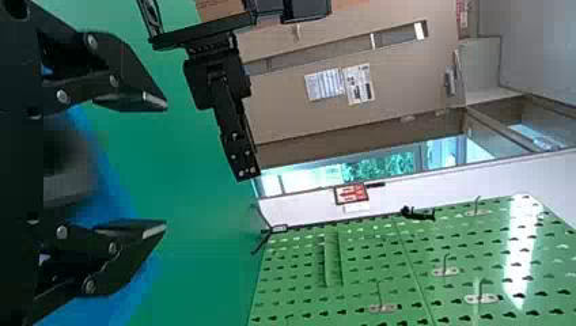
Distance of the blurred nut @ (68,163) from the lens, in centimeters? Approx. 30.9 centimeters
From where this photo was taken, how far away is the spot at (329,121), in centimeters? Approx. 248.4 centimeters
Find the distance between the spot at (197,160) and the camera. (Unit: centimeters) Approx. 78.7 centimeters
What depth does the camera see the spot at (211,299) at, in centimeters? Approx. 68.0 centimeters
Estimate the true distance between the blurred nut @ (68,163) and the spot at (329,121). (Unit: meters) Approx. 2.280 meters
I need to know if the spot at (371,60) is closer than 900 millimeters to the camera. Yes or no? No
